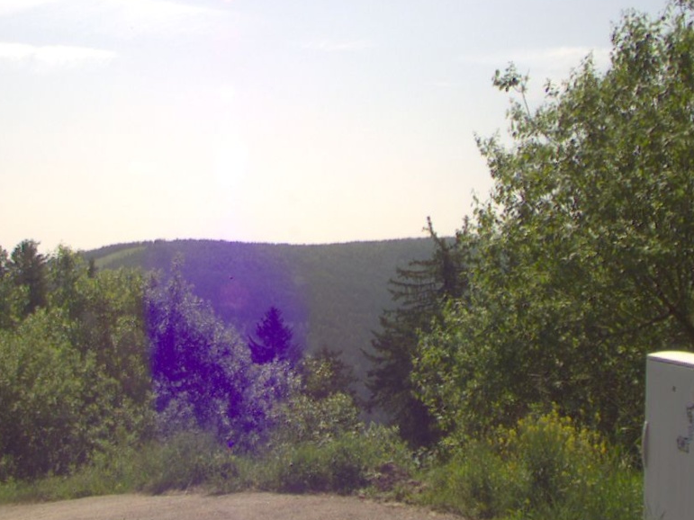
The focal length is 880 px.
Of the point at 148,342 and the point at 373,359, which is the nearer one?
the point at 148,342

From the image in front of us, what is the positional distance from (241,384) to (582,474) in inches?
517

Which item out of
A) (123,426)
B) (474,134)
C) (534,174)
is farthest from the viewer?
(123,426)

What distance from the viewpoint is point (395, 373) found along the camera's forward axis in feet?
190

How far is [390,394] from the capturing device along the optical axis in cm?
5671

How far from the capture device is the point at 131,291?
62.1 feet

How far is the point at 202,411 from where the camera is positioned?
59.8 feet

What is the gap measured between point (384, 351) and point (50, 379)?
46824mm

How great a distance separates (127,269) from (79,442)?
5234 mm

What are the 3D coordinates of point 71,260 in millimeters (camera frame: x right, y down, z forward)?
(-5923, -2, 18389)

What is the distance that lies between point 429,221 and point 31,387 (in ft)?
157

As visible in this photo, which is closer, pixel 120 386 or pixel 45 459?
pixel 45 459

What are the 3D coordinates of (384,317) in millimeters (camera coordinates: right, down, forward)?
(2578, 4067, 65444)

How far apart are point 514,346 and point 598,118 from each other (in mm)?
4074

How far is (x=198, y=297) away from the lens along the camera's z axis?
63.5 feet

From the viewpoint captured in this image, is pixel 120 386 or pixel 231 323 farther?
pixel 231 323

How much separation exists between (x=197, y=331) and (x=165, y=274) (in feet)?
4.89

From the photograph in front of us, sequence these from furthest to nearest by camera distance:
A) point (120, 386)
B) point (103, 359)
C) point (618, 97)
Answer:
point (103, 359), point (120, 386), point (618, 97)

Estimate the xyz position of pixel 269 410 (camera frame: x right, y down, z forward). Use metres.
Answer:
(-1.80, 3.32, 20.02)

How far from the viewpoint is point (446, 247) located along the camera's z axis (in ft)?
211

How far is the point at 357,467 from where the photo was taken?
843 centimetres

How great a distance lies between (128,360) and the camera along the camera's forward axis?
20220mm

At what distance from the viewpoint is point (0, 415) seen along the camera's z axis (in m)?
14.7
